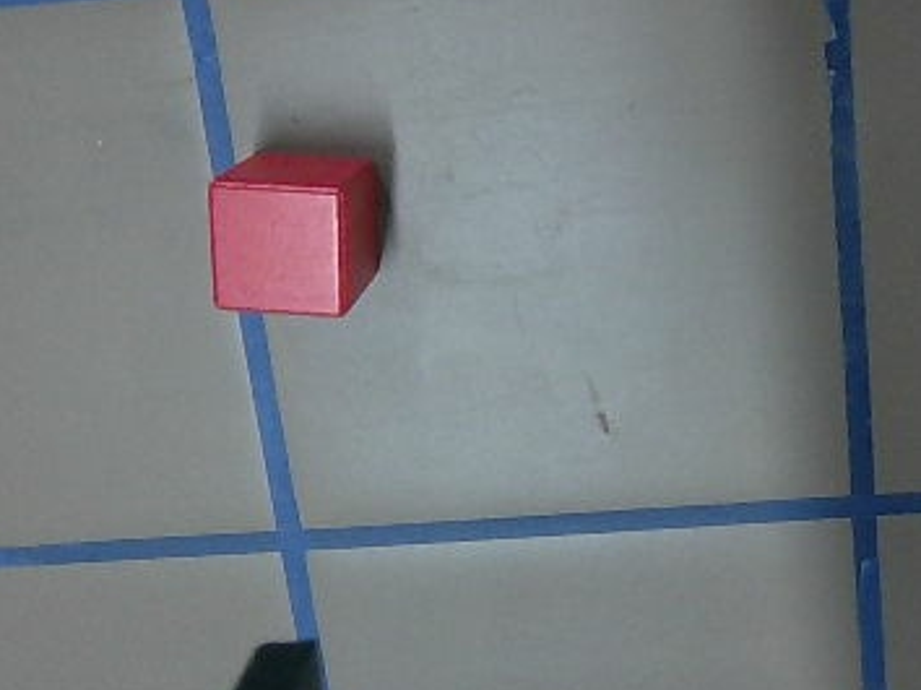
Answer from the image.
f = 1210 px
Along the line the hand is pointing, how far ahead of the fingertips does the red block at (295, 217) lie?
10.6 in.

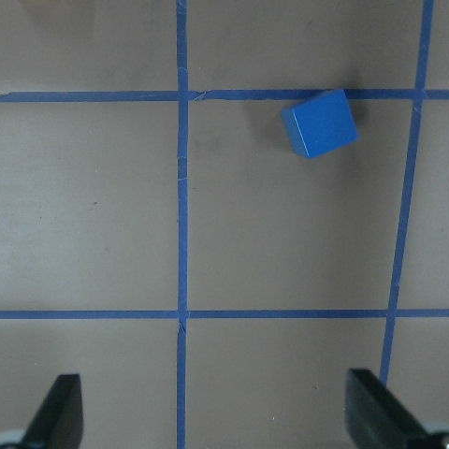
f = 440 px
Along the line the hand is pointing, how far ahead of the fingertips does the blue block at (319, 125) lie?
9.8 in.

